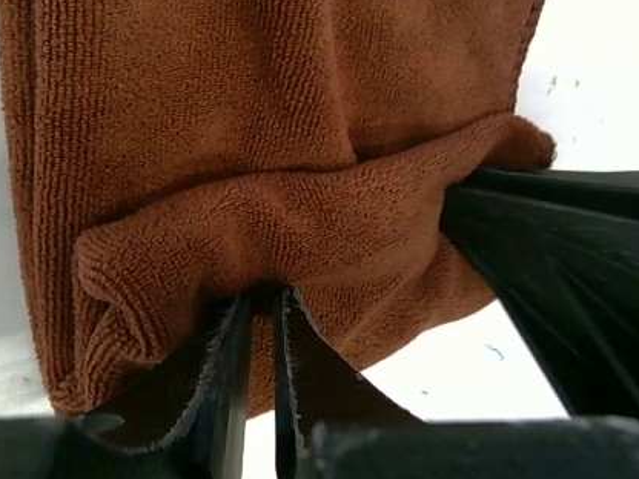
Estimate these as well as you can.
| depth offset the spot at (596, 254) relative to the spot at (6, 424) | 101 mm |
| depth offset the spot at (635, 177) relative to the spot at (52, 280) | 34 mm |
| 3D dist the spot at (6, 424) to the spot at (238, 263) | 95 mm |
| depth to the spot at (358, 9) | 133 mm |
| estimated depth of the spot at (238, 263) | 133 mm |
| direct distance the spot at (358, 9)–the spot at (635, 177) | 84 mm |
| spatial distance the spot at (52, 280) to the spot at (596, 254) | 120 mm |
